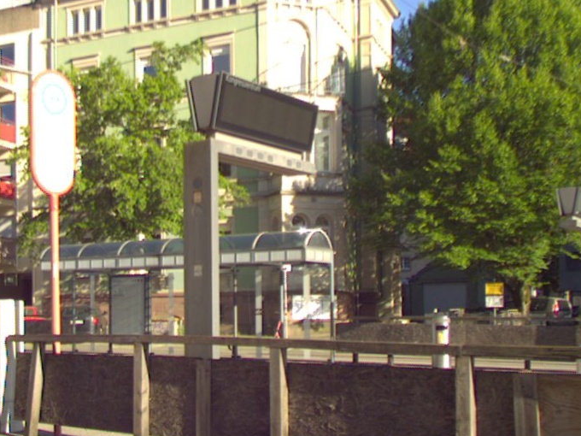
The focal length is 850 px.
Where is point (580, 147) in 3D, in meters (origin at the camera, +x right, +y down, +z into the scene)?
(9.35, -2.16, 30.53)

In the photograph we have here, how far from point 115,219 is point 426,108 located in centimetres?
1278

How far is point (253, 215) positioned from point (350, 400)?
30.2 m

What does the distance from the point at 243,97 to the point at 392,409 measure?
2978 millimetres

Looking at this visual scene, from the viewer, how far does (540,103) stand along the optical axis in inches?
1177

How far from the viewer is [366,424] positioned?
6106 mm

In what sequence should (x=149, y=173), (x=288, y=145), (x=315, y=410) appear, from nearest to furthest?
(x=315, y=410), (x=288, y=145), (x=149, y=173)

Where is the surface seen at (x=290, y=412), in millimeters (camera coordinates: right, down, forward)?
(-5, 1421, 6420)

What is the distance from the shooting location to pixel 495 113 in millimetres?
30465

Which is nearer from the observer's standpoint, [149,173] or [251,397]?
[251,397]

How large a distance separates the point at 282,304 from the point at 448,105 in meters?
14.4

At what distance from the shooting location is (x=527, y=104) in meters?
30.2

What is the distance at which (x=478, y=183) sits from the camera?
98.8ft

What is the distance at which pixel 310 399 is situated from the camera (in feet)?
20.9

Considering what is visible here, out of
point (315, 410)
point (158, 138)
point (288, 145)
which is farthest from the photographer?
point (158, 138)

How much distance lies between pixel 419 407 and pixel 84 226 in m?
27.2

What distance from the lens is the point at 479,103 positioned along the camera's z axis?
33.3 metres

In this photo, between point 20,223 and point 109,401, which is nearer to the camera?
point 109,401

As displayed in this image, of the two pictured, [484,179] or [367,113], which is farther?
[367,113]

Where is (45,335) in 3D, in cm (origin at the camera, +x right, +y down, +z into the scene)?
(-236, 109, 792)

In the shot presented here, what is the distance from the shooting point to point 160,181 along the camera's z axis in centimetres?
2977

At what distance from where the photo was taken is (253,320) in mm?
35710

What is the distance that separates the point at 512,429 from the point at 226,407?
2197 millimetres
